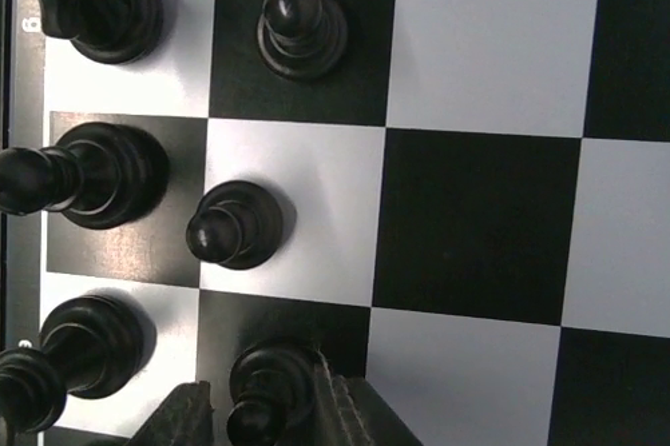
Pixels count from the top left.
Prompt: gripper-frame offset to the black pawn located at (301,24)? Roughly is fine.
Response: right 0 centimeters, up 6 centimeters and forward 1 centimeter

